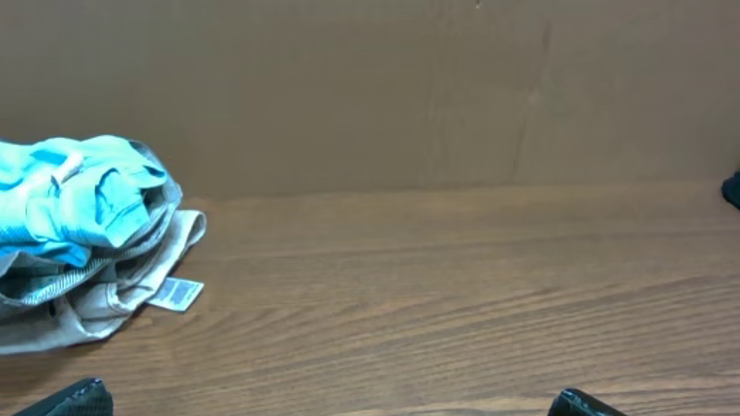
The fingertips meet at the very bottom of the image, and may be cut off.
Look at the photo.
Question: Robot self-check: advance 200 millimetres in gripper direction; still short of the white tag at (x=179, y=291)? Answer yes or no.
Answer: yes

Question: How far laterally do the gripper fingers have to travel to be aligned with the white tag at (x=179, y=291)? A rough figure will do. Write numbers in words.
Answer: one hundred thirty-eight millimetres left

